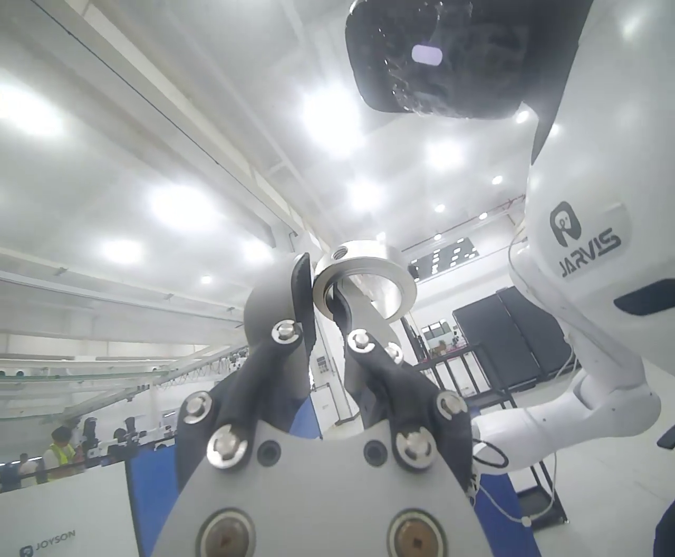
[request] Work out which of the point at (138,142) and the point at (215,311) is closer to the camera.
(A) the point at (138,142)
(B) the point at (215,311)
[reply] A
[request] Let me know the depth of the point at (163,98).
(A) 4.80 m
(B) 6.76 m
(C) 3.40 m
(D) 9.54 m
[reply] C
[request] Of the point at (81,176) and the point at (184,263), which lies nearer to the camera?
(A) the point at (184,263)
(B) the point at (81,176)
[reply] B
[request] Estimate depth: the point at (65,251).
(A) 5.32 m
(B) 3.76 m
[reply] B
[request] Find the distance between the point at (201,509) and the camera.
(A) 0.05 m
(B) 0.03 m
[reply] A
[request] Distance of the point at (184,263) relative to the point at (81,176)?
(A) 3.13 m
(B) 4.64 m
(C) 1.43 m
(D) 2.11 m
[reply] D
